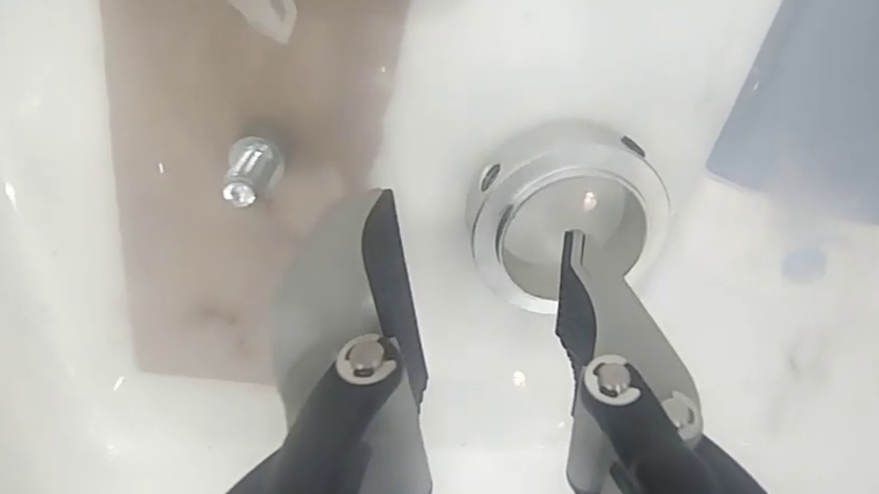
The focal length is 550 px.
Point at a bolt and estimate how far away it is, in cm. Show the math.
Position in the image: (258, 162)
Opposite edges: (223, 194), (273, 143)
Apparent size = √((273 − 223)² + (194 − 143)²) = 71 px
True size ≈ 1.6 cm
Distance from the camera = focal length × true size ÷ apparent size = 550 × 1.6 ÷ 71 = 12.4 cm
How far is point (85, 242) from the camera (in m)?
0.14
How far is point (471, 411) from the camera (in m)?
0.19
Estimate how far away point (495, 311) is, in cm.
16.6
